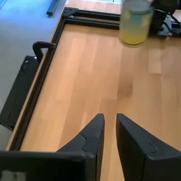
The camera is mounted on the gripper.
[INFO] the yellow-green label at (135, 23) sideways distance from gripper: 7.7 cm to the right
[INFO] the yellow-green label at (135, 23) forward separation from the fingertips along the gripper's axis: 28.4 cm
